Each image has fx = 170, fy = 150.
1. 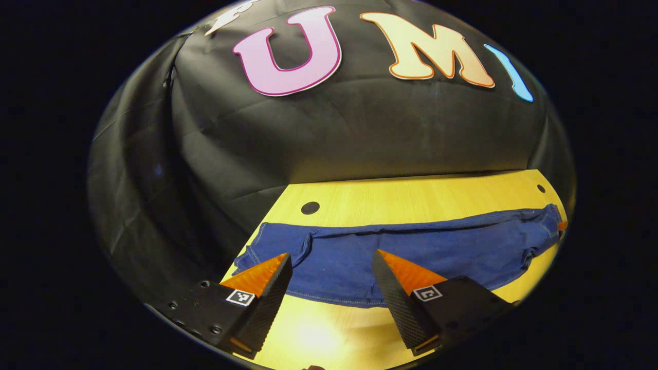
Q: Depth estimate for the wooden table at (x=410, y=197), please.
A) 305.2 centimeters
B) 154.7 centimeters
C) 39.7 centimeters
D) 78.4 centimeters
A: C
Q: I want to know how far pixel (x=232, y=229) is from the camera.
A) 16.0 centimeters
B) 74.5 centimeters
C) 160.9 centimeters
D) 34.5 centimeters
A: B
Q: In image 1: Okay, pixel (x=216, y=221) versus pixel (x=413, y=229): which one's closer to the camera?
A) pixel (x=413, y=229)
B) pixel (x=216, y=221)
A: A
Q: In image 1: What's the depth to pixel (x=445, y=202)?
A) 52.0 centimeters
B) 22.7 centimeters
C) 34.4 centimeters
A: C
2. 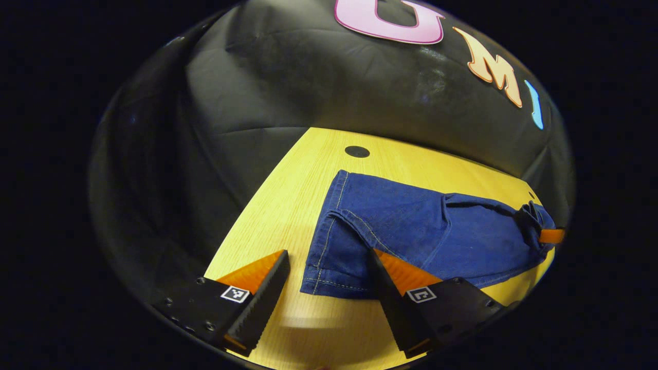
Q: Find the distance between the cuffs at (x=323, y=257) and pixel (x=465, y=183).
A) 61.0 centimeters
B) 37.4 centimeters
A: B
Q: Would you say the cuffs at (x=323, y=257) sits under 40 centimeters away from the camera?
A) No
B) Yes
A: B
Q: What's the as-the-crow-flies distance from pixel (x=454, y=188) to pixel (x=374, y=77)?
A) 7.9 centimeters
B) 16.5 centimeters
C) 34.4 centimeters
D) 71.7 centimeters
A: C
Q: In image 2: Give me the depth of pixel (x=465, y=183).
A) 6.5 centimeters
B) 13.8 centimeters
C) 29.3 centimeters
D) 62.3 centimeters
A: C
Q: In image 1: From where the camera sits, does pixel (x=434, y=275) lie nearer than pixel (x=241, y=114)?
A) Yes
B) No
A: A
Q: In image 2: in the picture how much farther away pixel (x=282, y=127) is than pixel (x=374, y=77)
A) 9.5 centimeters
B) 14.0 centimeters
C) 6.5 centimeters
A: B
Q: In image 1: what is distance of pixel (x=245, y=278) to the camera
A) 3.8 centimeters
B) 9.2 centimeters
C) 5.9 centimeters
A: B
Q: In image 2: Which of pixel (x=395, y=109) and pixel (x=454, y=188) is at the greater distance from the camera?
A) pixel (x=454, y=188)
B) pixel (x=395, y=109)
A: B
